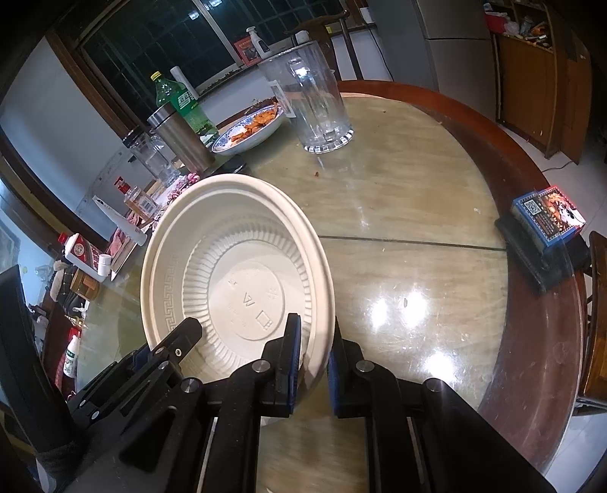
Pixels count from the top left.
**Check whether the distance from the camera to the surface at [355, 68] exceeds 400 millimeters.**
Yep

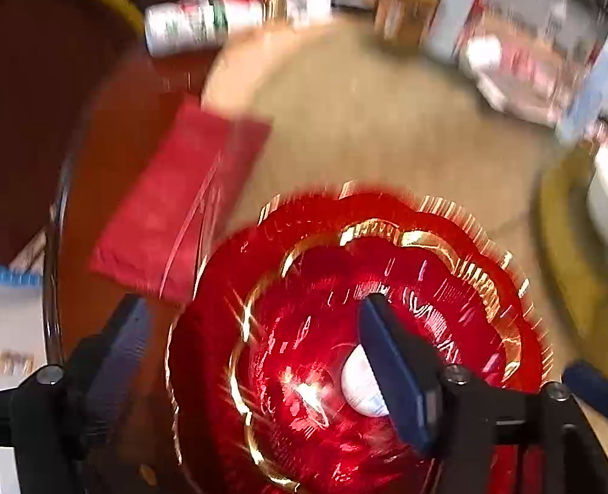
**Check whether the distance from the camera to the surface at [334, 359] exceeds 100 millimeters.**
Yep

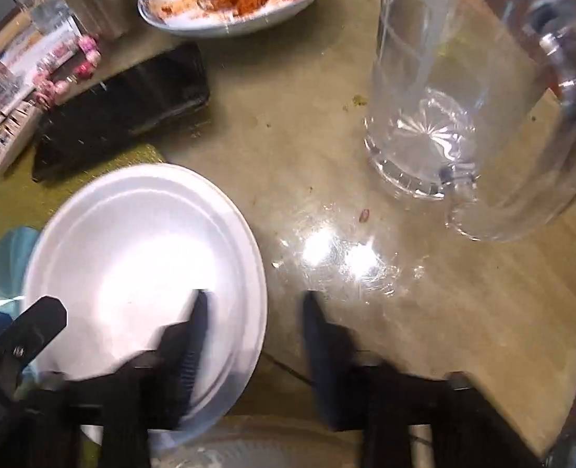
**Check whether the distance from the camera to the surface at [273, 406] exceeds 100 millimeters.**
Yep

